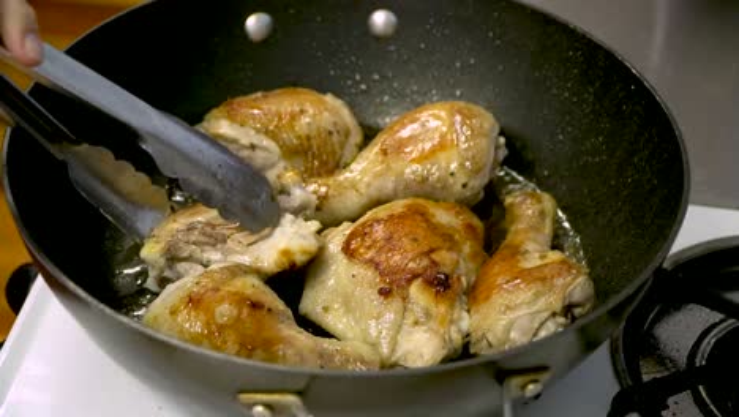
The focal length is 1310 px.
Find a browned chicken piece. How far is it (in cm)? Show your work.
Pixel: (247, 323)
Edges: (160, 294), (378, 365)
Apparent span = sqrt((378 - 160)^2 + (365 - 294)^2) = 229 px
Real span: about 10.5 cm
Depth = focal length * real span / apparent span = 1310 * 10.5 / 229 = 60.1 cm
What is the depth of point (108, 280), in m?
0.68
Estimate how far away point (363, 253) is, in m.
0.65
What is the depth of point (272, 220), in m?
0.66
